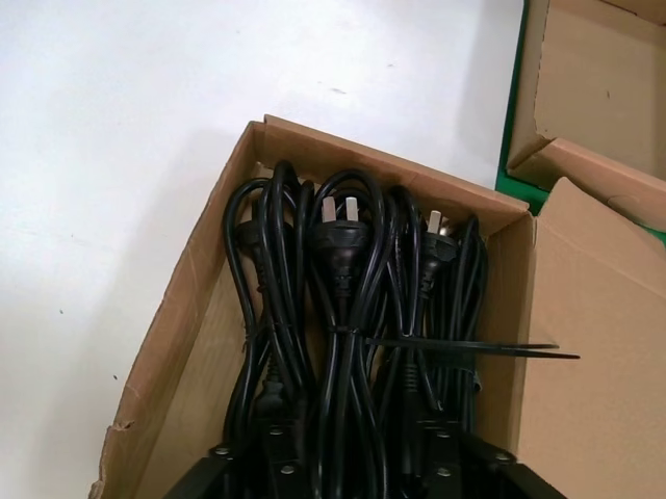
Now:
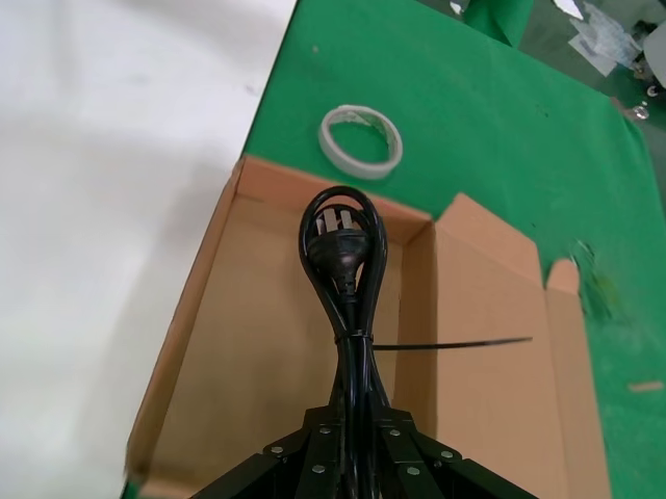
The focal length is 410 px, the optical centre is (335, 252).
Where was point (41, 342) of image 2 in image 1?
[421, 71]
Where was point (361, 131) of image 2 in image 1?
out of view
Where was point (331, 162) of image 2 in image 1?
out of view
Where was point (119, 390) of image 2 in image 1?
[480, 111]
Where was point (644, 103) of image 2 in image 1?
out of view
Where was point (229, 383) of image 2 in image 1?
[554, 121]
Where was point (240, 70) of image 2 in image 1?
out of view
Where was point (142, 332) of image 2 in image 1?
[487, 74]
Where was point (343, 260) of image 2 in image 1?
moved
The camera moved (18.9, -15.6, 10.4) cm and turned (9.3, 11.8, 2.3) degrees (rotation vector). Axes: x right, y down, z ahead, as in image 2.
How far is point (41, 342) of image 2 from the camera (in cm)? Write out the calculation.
Match in image 1: (421, 71)
Lens distortion: small
Without the rotation = (421, 71) rotated by (-9.3, -11.8, -2.3) degrees = (327, 147)
Parallax in x = 327 − 41 = 286 px
Pixels from centre = 327 − 335 = -8 px
Depth = (focal length × move right − pixels from centre × move ahead) ÷ parallax = (410 × 18.9 − (-8) × 10.4) ÷ 286 = (7749 − (-83.2)) ÷ 286 = 7832.2 ÷ 286 = 27.4 cm
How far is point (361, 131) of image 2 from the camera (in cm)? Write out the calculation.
Match in image 1: out of view, so can't triangulate
Estimated depth ≈ 46.0 cm
